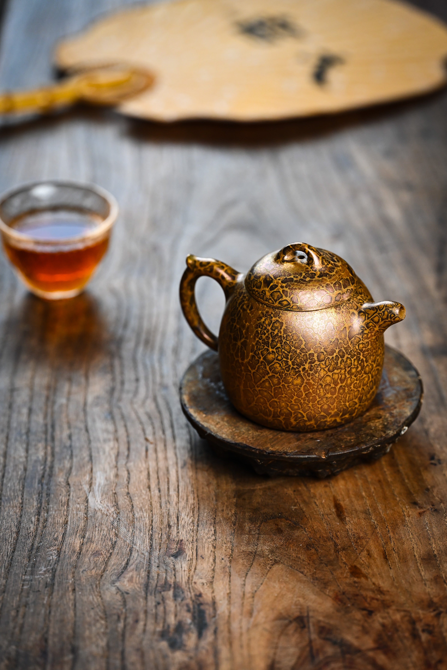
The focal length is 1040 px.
**Question:** Find the true width of the teapot at (295, 337). (in cm) Format: JSON
**Answer:** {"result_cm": 11.5}

**Question:** Find the true width of the teapot spout. (in cm) Format: JSON
**Answer:** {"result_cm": 1.5}

**Question:** Find the true width of the teapot handle. (in cm) Format: JSON
**Answer:** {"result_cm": 2.7}

